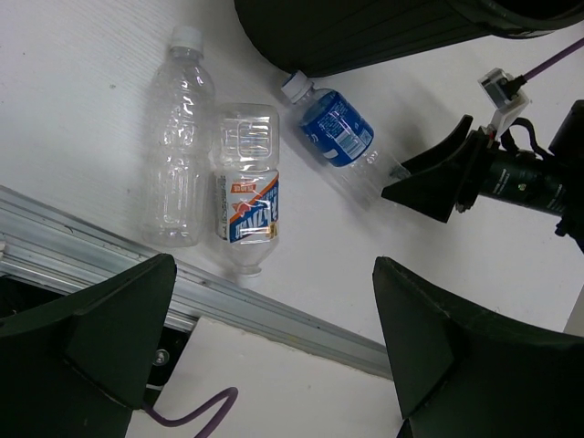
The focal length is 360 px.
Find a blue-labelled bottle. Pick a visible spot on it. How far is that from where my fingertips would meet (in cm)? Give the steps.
Where the fingertips would meet: at (272, 262), depth: about 14.9 cm
Blue-labelled bottle: at (327, 119), depth: about 40.0 cm
Forward = object depth - fingertip depth = 40.0 - 14.9 = 25.1 cm
Right of the fingertips: about 5.2 cm
Down from the fingertips: about -13.2 cm
Straight-line distance = sqrt(forward^2 + right^2 + down^2) = sqrt(25.1^2 + 5.2^2 + (-13.2)^2) = 28.8 cm
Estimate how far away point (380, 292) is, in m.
0.136
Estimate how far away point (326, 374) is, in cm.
51.1
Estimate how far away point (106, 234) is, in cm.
37.2
